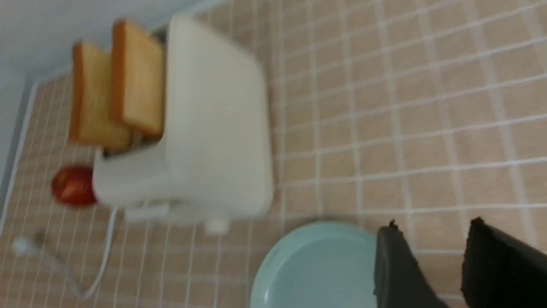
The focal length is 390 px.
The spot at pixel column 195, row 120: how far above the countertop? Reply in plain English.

The spot at pixel column 195, row 120 is 149mm above the countertop.

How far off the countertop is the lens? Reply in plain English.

The camera is 381mm above the countertop.

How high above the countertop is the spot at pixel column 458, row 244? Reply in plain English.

Measured up from the countertop, the spot at pixel column 458, row 244 is at 0mm.

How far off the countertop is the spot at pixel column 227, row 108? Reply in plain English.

The spot at pixel column 227, row 108 is 104mm above the countertop.

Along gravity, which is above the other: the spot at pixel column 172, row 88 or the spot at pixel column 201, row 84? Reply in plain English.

Of the spot at pixel column 172, row 88 and the spot at pixel column 201, row 84, the spot at pixel column 172, row 88 is higher.

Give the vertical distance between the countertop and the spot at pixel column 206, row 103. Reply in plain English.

Measured up from the countertop, the spot at pixel column 206, row 103 is at 136mm.

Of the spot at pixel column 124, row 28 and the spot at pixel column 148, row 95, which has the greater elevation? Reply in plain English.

The one that's higher is the spot at pixel column 124, row 28.

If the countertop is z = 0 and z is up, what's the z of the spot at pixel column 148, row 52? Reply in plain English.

Relative to the countertop, the height of the spot at pixel column 148, row 52 is 186mm.

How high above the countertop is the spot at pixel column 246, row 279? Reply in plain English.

Measured up from the countertop, the spot at pixel column 246, row 279 is at 0mm.

